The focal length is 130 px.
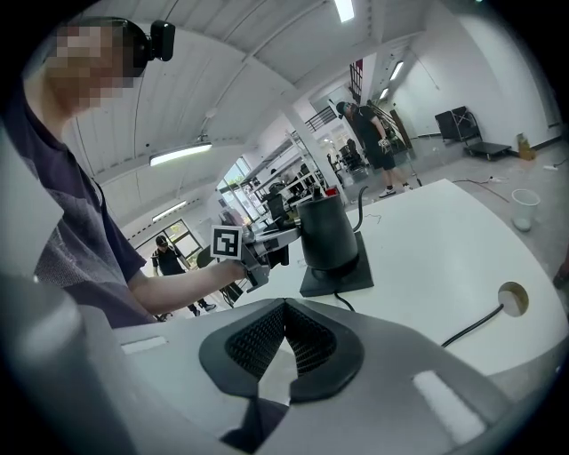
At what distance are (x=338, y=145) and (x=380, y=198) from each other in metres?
5.73

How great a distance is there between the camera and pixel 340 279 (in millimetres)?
273

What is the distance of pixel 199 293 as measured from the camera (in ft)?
0.89

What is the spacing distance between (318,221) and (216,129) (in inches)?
123.78

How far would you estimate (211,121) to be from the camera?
1.86 metres

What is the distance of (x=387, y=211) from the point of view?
41.9 cm

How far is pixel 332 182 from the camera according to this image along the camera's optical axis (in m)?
2.87

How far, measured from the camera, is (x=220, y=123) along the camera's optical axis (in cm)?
208.9

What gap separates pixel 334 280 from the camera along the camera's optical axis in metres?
0.28

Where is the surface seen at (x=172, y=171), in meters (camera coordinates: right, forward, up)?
(-2.506, 2.359, 1.331)

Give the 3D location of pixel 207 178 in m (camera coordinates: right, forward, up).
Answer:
(-2.506, 3.869, 1.699)

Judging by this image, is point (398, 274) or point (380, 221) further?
point (380, 221)

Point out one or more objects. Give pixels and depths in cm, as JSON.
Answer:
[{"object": "kettle", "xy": [325, 234], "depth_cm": 26.5}]

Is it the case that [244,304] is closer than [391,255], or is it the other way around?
[391,255]

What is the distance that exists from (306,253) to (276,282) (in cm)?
21.9

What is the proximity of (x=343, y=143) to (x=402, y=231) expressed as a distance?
7.73 m

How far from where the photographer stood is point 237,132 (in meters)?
2.79
